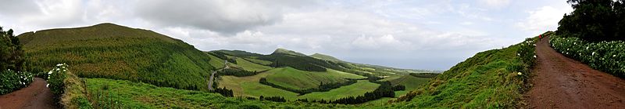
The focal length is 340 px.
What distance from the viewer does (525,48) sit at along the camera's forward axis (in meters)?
24.2

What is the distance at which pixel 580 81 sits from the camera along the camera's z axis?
16.1 meters

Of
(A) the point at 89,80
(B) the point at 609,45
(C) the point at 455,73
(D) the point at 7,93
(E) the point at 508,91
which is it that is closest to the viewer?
(E) the point at 508,91

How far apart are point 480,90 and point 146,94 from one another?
2486cm

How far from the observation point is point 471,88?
20.6m

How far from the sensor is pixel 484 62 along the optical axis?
30016 millimetres

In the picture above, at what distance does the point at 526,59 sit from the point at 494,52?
1338 centimetres

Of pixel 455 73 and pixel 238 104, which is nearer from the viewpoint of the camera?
pixel 238 104

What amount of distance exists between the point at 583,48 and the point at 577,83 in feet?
35.2

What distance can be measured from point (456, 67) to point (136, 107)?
27714mm

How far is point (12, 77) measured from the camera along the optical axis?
25.9 metres

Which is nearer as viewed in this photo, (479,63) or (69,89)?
(69,89)

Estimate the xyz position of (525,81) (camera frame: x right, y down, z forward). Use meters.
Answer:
(10.43, 1.30, 16.86)

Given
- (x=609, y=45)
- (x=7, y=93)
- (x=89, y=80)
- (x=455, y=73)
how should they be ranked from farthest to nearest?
(x=89, y=80) > (x=455, y=73) > (x=7, y=93) > (x=609, y=45)

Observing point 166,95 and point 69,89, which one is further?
point 166,95

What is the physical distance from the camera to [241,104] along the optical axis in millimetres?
25797

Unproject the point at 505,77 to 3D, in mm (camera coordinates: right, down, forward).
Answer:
(10313, 1213, 18438)

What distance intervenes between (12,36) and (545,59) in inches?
2059

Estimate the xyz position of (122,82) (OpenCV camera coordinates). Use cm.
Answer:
(-2000, 296, 3619)

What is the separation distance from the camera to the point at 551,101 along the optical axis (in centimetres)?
1280

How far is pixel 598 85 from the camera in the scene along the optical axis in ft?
50.2

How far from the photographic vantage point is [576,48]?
2609 centimetres

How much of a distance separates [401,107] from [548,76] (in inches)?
308
